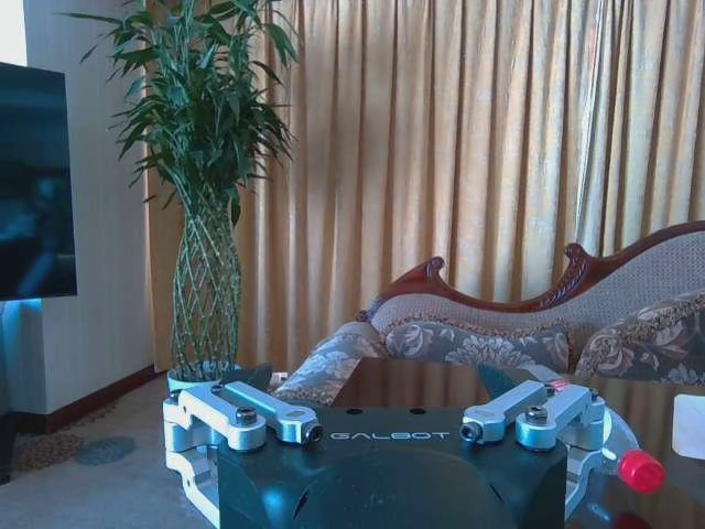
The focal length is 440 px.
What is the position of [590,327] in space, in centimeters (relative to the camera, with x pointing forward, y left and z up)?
(168.1, -92.2, -22.4)

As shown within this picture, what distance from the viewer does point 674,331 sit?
146.5 cm

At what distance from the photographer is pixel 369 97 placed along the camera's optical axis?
2.386 meters

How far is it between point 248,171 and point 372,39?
1126 millimetres

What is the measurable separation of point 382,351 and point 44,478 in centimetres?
145.8

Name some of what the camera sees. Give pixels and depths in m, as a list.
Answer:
- red cap [640,471]: 0.371 m
- dark screen [32,181]: 1.751 m

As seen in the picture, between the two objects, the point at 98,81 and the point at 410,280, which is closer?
the point at 410,280

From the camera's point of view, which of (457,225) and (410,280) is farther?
(457,225)

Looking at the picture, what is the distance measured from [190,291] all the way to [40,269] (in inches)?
23.64

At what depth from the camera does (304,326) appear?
8.509ft

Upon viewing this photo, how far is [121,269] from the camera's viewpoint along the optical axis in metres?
2.517

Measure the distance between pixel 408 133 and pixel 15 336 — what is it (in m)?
2.206

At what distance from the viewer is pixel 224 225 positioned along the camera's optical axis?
77.21 inches

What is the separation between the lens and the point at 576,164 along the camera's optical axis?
2201 mm

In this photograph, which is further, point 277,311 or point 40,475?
point 277,311

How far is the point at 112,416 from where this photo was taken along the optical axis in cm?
226.6

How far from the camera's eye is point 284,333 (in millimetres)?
2638

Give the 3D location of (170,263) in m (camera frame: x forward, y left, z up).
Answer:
(2.681, 1.140, 0.040)
